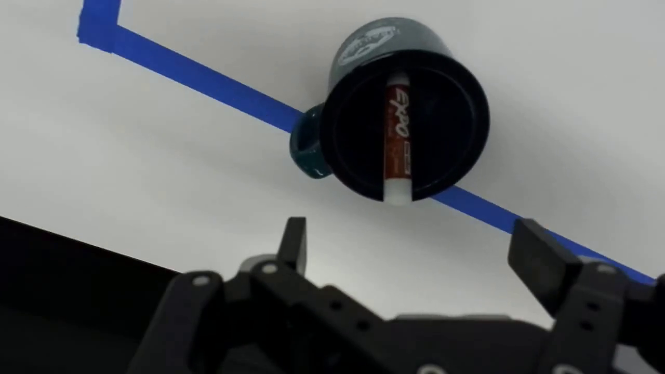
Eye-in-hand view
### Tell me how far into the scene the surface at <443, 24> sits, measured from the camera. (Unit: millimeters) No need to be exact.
276mm

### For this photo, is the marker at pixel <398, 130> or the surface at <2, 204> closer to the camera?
the marker at pixel <398, 130>

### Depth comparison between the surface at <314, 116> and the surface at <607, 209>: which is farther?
the surface at <607, 209>

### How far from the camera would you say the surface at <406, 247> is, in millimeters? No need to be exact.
421mm

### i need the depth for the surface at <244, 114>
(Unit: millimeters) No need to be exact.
324mm

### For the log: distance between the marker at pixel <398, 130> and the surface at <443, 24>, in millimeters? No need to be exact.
95mm

